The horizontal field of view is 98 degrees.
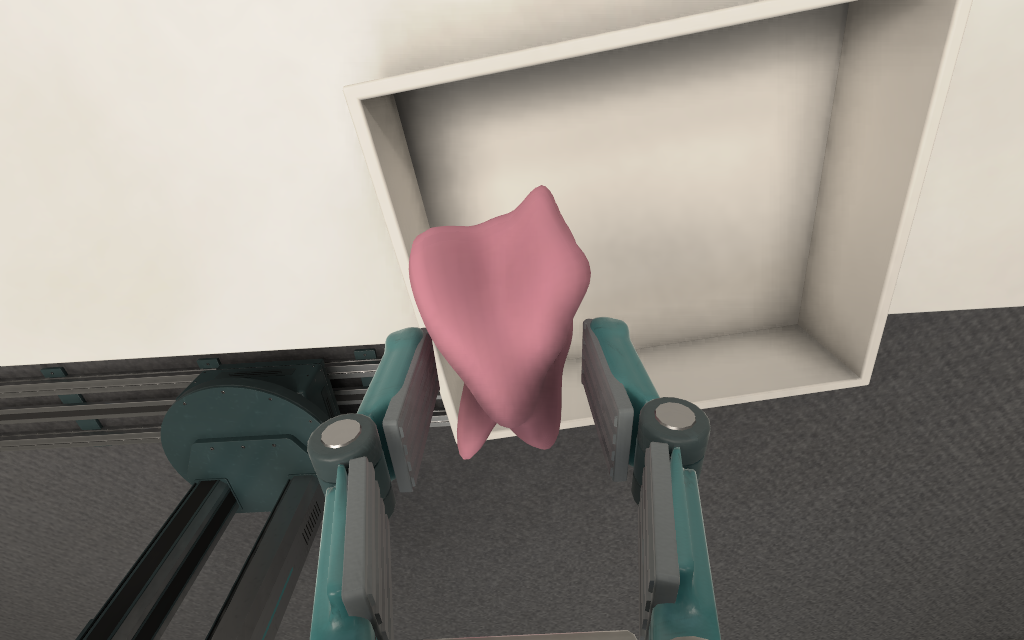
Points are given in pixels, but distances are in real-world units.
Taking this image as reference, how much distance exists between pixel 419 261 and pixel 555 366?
6.0 cm

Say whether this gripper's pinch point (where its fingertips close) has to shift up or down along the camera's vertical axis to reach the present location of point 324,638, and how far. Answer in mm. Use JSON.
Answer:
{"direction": "down", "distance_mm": 32}

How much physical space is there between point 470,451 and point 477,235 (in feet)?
0.255

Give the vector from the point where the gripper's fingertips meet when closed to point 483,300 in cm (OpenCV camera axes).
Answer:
(-0.7, -2.3, -1.3)

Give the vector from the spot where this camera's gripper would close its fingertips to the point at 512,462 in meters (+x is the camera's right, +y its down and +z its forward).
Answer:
(0.003, 0.459, 1.366)

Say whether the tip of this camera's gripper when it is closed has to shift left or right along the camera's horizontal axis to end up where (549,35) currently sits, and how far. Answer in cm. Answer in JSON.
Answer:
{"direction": "right", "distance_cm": 2.6}

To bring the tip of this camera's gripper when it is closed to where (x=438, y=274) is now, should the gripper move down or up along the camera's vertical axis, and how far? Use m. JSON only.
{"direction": "up", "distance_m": 0.030}

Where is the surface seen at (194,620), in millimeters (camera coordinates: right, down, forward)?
(-1365, 1292, 1928)

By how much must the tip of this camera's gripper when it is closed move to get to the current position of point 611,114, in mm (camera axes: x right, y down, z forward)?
(72, -165, 185)

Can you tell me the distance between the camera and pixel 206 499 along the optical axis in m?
1.096

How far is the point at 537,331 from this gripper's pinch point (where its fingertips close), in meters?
0.024

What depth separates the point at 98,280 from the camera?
0.381 metres

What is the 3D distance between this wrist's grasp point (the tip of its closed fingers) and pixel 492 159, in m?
0.242

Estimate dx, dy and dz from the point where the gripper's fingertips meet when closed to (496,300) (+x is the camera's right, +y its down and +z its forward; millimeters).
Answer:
(-3, -23, -11)

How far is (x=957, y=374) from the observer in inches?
53.41

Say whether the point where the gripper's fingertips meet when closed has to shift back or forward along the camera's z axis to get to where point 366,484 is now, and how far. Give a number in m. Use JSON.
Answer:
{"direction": "back", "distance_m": 0.047}

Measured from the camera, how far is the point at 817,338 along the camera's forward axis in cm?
38.1

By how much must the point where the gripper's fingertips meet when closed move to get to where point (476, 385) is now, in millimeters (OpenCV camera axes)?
(-8, -1, -21)

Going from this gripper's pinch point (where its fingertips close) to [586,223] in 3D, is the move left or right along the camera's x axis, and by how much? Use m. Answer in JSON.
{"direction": "right", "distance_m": 0.061}

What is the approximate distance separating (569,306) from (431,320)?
3.8 cm
